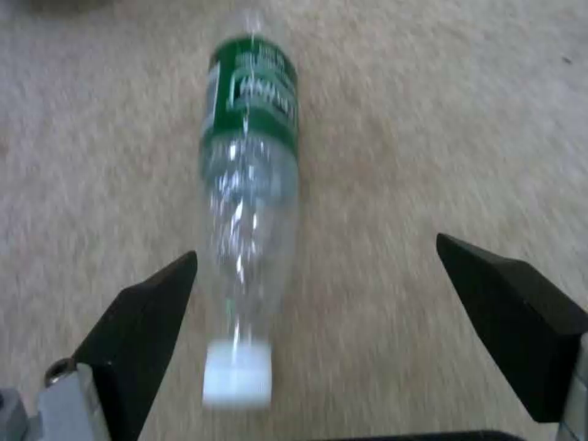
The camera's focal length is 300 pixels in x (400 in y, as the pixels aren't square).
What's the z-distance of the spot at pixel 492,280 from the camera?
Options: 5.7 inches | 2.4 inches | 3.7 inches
3.7 inches
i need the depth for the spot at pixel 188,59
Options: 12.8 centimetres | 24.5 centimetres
24.5 centimetres
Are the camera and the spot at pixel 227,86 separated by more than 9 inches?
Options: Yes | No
No
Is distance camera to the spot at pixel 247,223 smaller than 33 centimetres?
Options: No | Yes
Yes
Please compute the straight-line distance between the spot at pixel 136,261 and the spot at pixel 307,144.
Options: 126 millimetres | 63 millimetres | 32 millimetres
126 millimetres
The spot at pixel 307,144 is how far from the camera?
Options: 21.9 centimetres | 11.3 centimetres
21.9 centimetres
